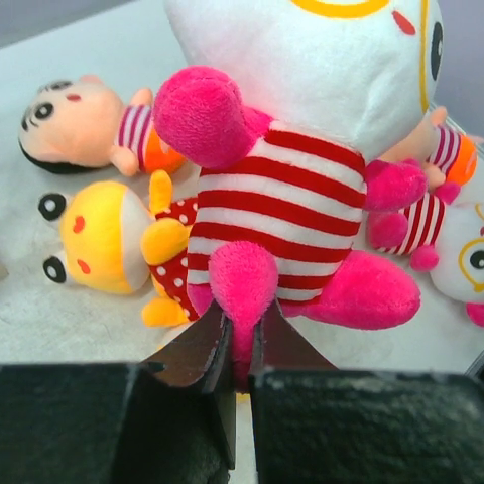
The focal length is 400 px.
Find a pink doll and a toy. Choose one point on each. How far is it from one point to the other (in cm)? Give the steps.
Pink doll: pixel (462, 242), depth ≈ 43.9 cm
Toy: pixel (79, 128), depth ≈ 40.4 cm
Gap in the image plane ≈ 42.7 cm
Depth gap = 43.9 - 40.4 = 3.5 cm
Straight-line distance = √(gap in the image plane² + depth gap²) = √(42.7² + 3.5²) = 42.8 cm
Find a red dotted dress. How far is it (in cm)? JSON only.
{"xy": [170, 274], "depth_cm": 35.1}
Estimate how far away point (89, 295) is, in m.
0.419
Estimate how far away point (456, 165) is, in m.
0.494
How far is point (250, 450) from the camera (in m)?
0.061
